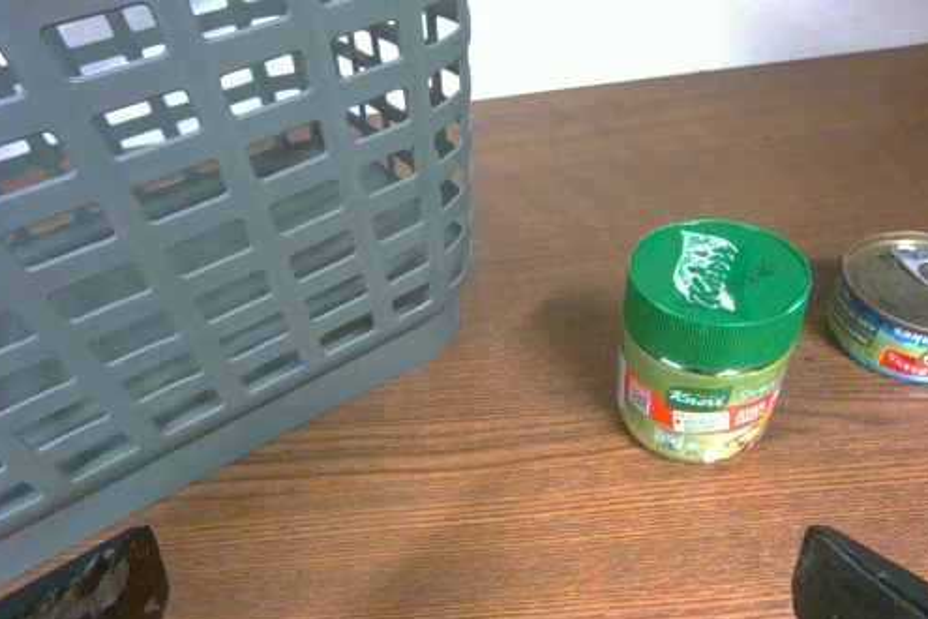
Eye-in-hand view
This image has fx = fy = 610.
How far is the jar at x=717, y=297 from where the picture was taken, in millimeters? about 218 mm
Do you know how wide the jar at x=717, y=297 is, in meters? about 0.062 m
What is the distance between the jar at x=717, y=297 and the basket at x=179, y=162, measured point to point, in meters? about 0.185 m
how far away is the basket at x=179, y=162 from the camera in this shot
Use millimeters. about 188 mm
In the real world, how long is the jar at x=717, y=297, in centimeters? about 10.1 cm
